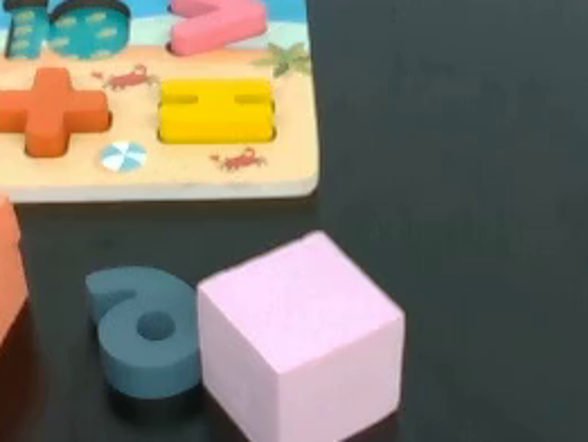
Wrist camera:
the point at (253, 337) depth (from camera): 33 centimetres
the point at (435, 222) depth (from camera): 42 centimetres
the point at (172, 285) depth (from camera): 38 centimetres
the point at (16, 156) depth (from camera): 44 centimetres
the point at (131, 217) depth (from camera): 42 centimetres
